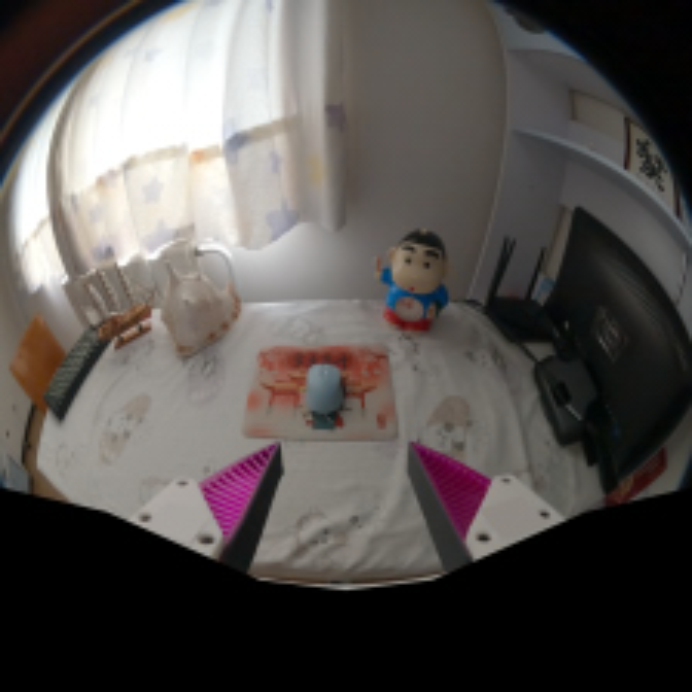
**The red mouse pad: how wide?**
Approximately 263 mm

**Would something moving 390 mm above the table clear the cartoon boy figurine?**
Yes

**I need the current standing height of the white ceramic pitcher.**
Approximately 136 mm

